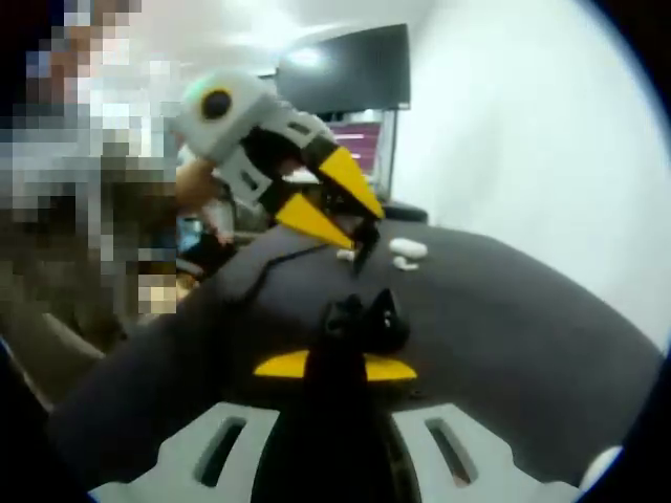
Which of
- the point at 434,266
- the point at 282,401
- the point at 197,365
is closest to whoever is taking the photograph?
the point at 282,401

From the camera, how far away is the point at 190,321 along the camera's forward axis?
0.135 m

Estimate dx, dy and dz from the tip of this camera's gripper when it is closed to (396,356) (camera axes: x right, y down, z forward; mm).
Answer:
(27, 10, -1)

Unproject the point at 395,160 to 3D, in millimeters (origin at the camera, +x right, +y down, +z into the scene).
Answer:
(655, -1040, 2266)

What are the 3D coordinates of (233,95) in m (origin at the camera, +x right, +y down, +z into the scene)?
(-0.074, -0.112, 0.115)

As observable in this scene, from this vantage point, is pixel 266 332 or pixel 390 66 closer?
pixel 266 332

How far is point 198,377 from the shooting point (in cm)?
9.0

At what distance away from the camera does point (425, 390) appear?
99 millimetres

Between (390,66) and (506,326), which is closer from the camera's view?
(506,326)

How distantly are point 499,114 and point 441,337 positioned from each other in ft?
3.022

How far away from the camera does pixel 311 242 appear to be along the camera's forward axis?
371 millimetres

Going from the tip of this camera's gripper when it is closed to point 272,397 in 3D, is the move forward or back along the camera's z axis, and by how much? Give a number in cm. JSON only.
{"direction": "back", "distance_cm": 5.9}

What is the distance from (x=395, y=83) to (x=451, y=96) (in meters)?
0.693

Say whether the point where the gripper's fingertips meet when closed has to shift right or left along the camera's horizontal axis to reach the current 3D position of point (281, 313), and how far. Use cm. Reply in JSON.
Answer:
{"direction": "left", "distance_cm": 5.5}

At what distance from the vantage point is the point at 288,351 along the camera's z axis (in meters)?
0.124

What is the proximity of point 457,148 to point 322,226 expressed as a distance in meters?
1.181

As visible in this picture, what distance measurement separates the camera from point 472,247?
18.22 inches

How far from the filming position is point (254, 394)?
6.9 centimetres

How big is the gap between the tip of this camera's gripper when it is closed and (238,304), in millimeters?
104

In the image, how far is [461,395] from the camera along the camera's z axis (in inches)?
3.60

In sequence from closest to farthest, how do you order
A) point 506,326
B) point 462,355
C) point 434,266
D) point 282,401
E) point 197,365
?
point 282,401 < point 197,365 < point 462,355 < point 506,326 < point 434,266

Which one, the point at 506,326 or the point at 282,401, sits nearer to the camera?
the point at 282,401

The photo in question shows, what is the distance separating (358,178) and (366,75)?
760 millimetres

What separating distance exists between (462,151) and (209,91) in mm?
1148

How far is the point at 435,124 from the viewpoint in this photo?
3.875 ft

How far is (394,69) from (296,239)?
2.136ft

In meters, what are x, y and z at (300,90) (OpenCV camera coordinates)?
(-0.166, -0.737, 0.793)
